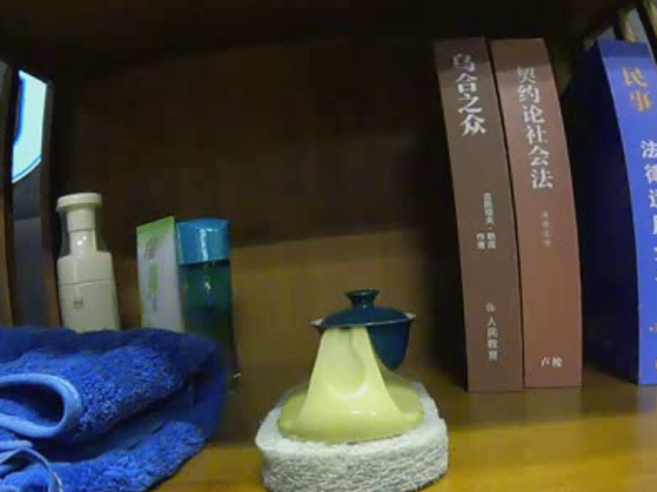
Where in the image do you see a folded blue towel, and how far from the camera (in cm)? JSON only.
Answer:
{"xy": [12, 428], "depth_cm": 16.0}

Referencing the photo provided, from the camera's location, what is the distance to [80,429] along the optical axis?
16.5 centimetres

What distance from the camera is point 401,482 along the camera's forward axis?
0.17 meters

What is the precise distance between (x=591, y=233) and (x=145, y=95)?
0.43 m

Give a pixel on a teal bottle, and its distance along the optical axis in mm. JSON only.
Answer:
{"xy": [205, 278], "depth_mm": 376}

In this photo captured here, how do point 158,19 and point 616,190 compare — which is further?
point 158,19

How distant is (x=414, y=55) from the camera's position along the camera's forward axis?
504 mm

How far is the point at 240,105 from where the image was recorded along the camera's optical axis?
1.670ft

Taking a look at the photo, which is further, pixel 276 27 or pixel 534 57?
pixel 276 27

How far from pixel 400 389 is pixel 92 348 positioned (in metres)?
0.15

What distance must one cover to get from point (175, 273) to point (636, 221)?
31.1cm

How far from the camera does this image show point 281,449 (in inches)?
6.84

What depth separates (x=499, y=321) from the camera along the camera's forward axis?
314 mm

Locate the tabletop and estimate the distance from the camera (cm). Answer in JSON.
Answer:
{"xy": [616, 464], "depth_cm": 16.7}

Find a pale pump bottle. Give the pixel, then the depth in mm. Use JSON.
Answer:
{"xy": [85, 265], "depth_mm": 383}

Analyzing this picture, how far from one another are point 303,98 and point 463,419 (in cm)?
37.5

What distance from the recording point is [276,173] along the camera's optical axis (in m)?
0.50

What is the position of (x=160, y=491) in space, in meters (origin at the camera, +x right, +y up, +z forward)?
(-0.068, -0.104, 0.183)

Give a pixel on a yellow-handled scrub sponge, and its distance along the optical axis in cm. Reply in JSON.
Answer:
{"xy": [350, 436], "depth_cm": 17.3}

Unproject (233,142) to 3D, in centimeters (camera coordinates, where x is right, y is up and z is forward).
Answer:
(-8.8, 11.7, 50.6)

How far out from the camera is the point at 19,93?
434 mm

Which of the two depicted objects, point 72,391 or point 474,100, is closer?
point 72,391

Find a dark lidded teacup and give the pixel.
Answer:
(366, 321)
